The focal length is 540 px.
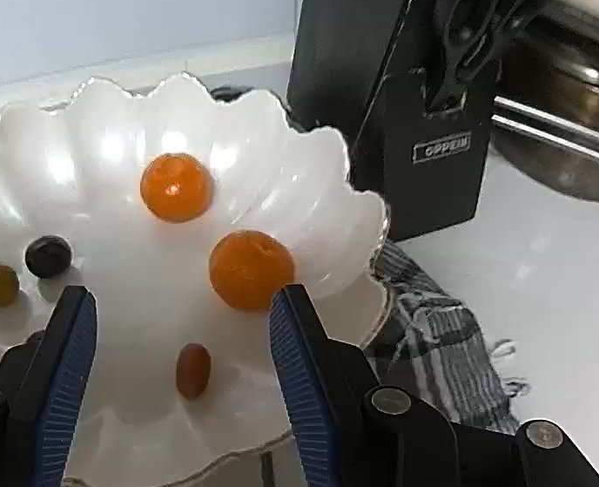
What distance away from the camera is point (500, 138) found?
16.28 inches

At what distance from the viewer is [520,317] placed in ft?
1.030

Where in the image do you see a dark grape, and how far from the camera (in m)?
(47, 254), 0.293 m

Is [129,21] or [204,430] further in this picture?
[129,21]

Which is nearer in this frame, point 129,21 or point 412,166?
point 412,166

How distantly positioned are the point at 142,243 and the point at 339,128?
5.71 inches

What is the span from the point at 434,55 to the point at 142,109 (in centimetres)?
20.5

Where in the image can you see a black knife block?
[402,43]

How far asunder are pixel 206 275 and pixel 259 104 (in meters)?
0.116

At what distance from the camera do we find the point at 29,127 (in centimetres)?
32.7

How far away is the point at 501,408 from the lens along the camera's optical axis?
10.60 inches

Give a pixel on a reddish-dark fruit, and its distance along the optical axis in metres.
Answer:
(193, 370), 0.261 metres

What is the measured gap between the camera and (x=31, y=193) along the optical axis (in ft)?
1.091

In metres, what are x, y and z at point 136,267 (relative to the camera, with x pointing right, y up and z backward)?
(-0.100, -0.016, -0.321)

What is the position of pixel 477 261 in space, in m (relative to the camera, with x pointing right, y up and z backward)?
(0.118, -0.015, -0.343)

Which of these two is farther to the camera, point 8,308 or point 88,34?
point 88,34

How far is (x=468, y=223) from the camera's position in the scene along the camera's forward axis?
0.367 m

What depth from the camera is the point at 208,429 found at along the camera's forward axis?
242mm

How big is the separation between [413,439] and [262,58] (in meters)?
0.391

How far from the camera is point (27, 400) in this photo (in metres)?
0.078
